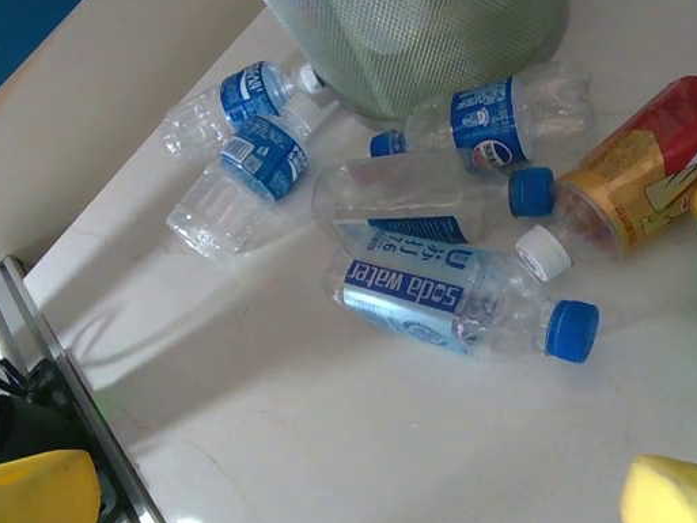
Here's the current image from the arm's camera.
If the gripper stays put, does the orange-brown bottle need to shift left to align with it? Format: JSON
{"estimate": true}

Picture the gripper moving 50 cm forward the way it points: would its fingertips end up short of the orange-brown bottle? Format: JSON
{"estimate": false}

